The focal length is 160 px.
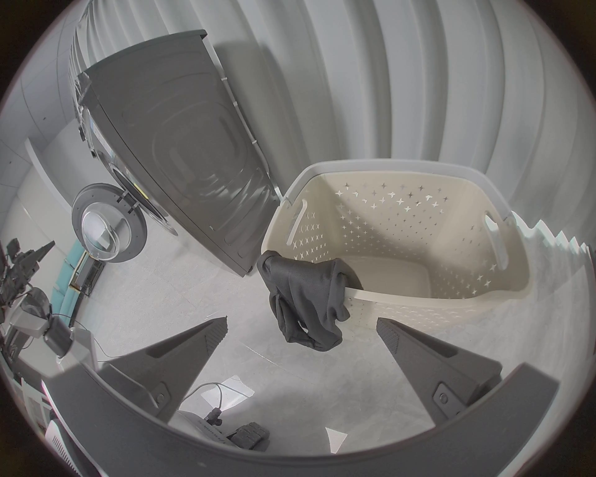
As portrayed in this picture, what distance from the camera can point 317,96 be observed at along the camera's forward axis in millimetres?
453

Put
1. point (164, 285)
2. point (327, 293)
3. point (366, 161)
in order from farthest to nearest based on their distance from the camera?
1. point (164, 285)
2. point (366, 161)
3. point (327, 293)

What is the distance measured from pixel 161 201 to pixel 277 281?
0.369 meters

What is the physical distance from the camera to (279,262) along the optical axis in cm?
19.8

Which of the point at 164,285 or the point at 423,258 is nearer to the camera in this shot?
the point at 423,258

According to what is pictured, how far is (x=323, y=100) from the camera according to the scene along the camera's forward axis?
0.467m

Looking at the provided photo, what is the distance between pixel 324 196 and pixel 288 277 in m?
0.254

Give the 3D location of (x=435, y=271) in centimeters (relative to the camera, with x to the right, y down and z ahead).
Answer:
(40.0, 10.1, 38.1)

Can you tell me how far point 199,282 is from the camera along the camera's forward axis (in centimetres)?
71.4

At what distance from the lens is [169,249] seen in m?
1.012

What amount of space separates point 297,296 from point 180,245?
115.1cm

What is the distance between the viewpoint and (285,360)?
413mm

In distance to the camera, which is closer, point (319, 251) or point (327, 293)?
point (327, 293)

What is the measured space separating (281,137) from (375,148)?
0.393 meters

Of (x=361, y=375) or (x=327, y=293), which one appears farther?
(x=361, y=375)

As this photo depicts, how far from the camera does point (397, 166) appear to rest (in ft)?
0.899

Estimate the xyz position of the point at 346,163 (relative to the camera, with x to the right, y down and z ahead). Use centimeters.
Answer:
(9.9, -15.5, 31.2)

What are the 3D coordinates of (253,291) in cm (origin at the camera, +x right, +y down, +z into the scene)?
(-17.6, 21.0, 59.8)

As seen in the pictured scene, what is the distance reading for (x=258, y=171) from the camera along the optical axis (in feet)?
1.959

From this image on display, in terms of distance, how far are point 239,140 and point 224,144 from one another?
6.7 cm

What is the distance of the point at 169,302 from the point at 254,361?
615 millimetres

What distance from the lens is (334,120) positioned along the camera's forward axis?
1.737 ft

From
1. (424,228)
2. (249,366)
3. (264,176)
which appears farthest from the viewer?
(264,176)
